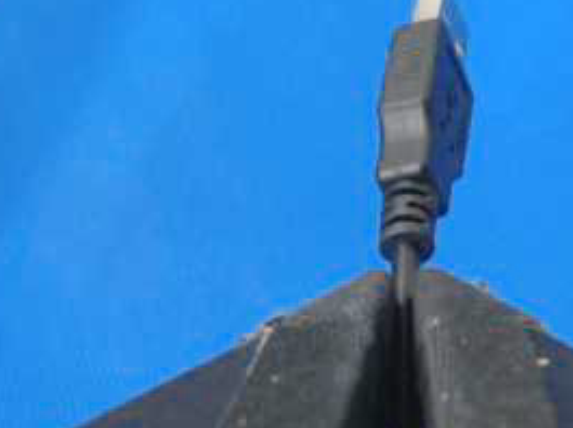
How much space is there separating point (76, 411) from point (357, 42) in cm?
9.6

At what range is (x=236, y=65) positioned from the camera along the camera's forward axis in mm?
293

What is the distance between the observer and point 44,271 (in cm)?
27.1

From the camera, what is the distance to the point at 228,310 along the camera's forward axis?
26.4 centimetres

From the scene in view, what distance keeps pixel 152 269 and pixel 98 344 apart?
0.018 metres

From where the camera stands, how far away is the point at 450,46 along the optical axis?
17.6cm

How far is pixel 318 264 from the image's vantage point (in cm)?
26.8

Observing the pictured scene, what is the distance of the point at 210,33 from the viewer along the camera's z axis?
0.976 feet

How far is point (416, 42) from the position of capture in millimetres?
173

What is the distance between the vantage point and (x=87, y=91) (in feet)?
0.956

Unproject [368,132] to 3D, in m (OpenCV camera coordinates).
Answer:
(0.017, -0.016, 0.282)

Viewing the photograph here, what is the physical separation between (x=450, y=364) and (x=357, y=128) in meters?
0.176

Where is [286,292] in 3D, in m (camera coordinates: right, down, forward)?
(0.000, 0.015, 0.265)

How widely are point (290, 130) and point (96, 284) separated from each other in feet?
0.163

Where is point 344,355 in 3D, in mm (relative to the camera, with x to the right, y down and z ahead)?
(5, 12, 116)

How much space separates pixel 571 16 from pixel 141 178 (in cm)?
9.6

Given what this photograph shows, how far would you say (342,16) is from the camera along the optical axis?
0.297m

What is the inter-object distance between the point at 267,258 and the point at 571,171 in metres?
0.062
